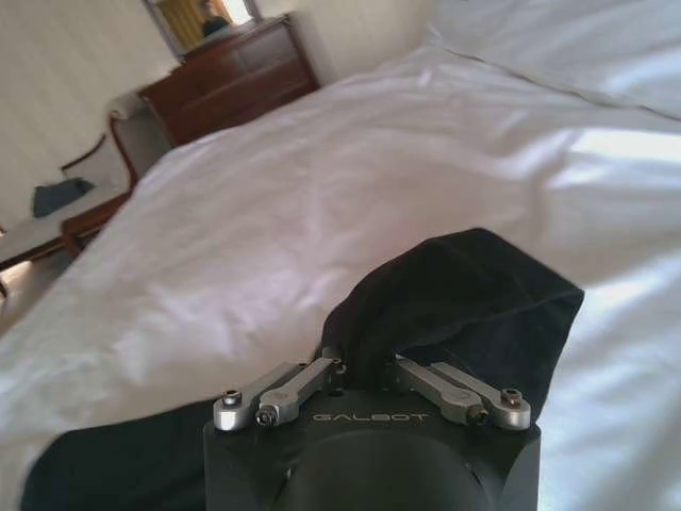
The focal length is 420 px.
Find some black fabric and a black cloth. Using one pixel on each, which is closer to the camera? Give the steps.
Black fabric: pixel (50, 197), depth ≈ 331.9 cm
Black cloth: pixel (216, 23), depth ≈ 298.2 cm
Comparison: 298.2 < 331.9
Answer: black cloth
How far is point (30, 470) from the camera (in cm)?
39.2
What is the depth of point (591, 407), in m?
0.250
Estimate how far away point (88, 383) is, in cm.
52.2
